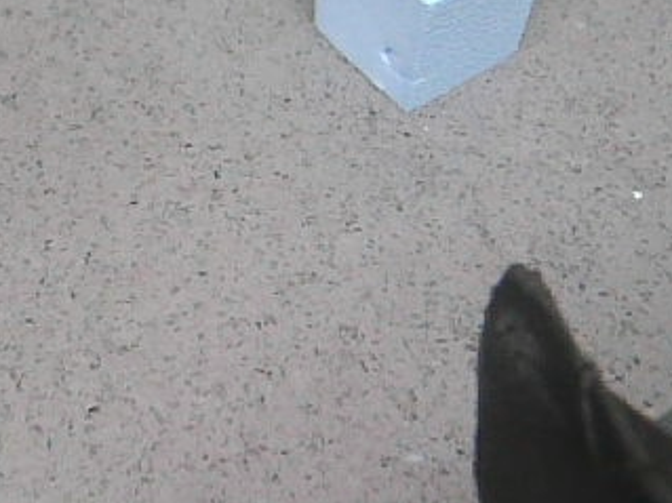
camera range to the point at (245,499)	32 cm
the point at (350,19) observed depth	40 cm
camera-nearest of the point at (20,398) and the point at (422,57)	the point at (20,398)
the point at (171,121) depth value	40 cm
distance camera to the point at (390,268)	37 cm
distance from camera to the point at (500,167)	40 cm
